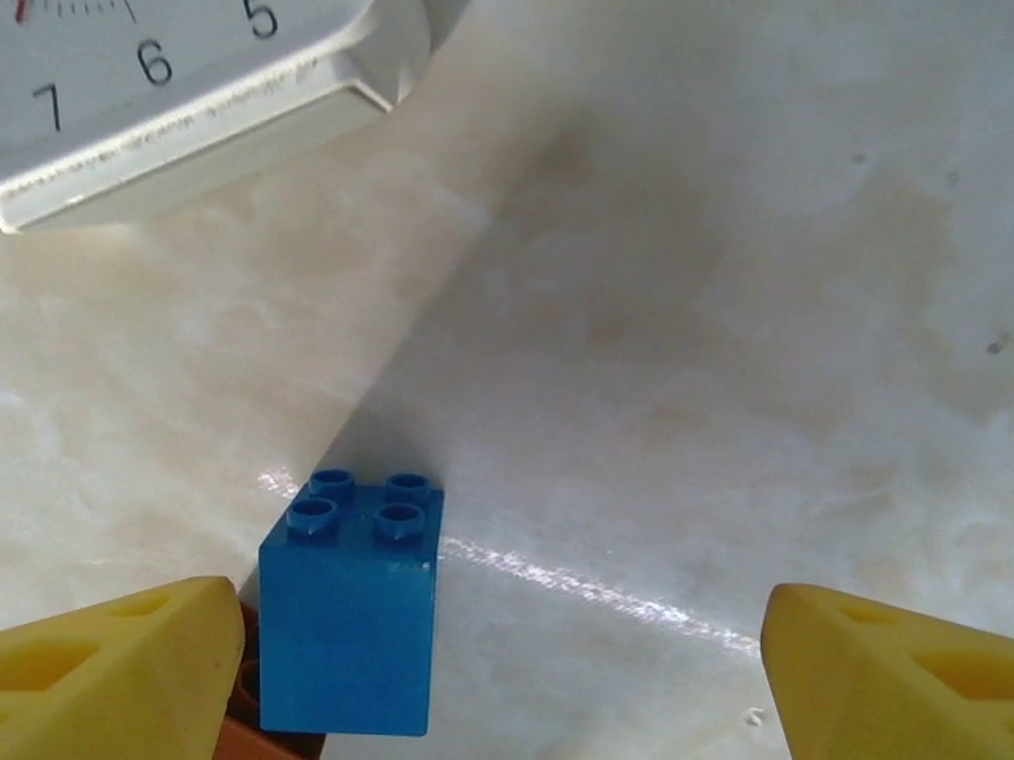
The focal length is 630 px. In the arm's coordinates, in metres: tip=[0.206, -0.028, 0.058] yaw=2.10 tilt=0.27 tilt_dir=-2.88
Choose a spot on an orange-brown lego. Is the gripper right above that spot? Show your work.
Orange-brown lego: pixel (247, 735)
Spot straight below the gripper: (485, 495)
Offset right in the picture ≈ -0.047 m
Offset up in the picture ≈ -0.036 m
Picture right, in the arm's axes = (cos(yaw), sin(yaw)) = (cos(2.10), sin(2.10)) = (-0.505, 0.863)
Picture up, in the arm's axes = (-sin(yaw), cos(yaw)) = (-0.863, -0.505)
Move = offset right × picture right + offset up × picture up = -0.047 × (-0.505, 0.863) + (-0.036) × (-0.863, -0.505) = (0.055, -0.022) m
Target = tip + move = (0.206, -0.028) + (0.055, -0.022) = (0.261, -0.050) m
Distance to move = √(0.055² + (-0.022)²) = 0.059 m
Lined up (within 0.02 m)? 0.059 ≥ 0.02, so no
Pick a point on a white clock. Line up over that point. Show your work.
White clock: pixel (138, 103)
Spot straight below the gripper: (485, 495)
Offset right in the picture ≈ -0.056 m
Offset up in the picture ≈ 0.077 m
Picture right, in the arm's axes = (cos(yaw), sin(yaw)) = (cos(2.10), sin(2.10)) = (-0.505, 0.863)
Picture up, in the arm's axes = (-sin(yaw), cos(yaw)) = (-0.863, -0.505)
Move = offset right × picture right + offset up × picture up = -0.056 × (-0.505, 0.863) + 0.077 × (-0.863, -0.505) = (-0.038, -0.087) m
Target = tip + move = (0.206, -0.028) + (-0.038, -0.087) = (0.168, -0.115) m
Distance to move = √((-0.038)² + (-0.087)²) = 0.095 m
Lined up before moving (within 0.02 m)? 0.095 ≥ 0.02, so no
